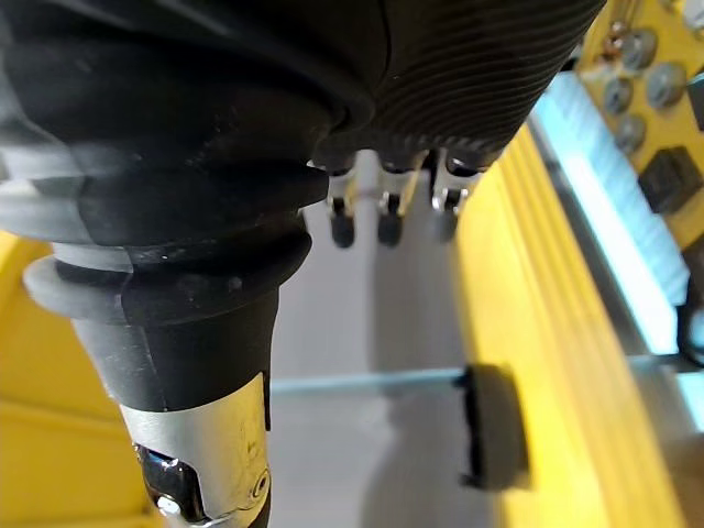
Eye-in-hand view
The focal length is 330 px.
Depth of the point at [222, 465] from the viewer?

9.1cm.

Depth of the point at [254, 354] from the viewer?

8.4cm.

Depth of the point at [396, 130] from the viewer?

9.8cm.

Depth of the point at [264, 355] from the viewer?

8.9cm.

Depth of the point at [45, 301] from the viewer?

6.3cm.

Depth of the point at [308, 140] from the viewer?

6.8cm.

